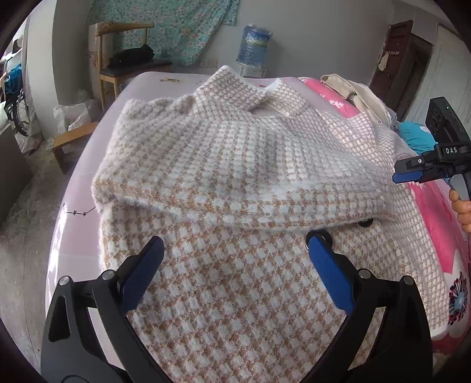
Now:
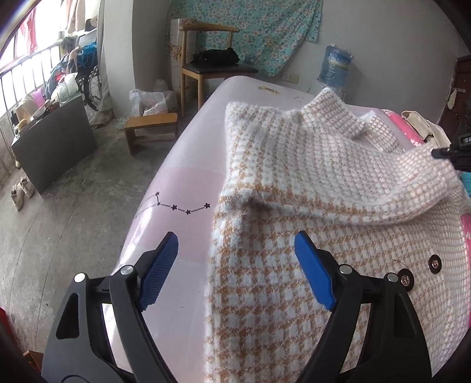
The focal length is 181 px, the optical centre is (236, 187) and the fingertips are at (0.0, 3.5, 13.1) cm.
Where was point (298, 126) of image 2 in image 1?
[184, 109]
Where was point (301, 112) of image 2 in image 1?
[193, 95]
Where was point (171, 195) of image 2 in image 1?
[74, 202]
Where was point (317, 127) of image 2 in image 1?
[208, 105]
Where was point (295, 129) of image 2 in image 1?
[181, 112]
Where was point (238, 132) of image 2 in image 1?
[117, 132]
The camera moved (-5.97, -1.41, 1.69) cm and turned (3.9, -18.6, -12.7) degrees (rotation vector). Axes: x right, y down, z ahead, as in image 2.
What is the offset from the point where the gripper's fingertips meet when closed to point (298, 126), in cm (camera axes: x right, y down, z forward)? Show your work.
Same point in image 1: (184, 109)
Lens distortion: too large to triangulate
Estimated depth ≈ 25.4 cm
Right of the camera ≈ 9.4 cm
Down from the camera ≈ -9.3 cm
From the fingertips = (right, down, depth) - fingertips = (9.4, -9.3, 25.4) - (0.0, 3.5, 13.1) = (9.4, -12.8, 12.3) cm
Between the fingers? no
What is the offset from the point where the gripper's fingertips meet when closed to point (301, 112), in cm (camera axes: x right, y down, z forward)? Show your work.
Same point in image 1: (193, 95)
Lens distortion: too large to triangulate
Estimated depth ≈ 29.0 cm
Right of the camera ≈ 11.6 cm
Down from the camera ≈ -13.5 cm
From the fingertips = (right, down, depth) - fingertips = (11.6, -13.5, 29.0) - (0.0, 3.5, 13.1) = (11.6, -17.0, 15.9) cm
Between the fingers? no
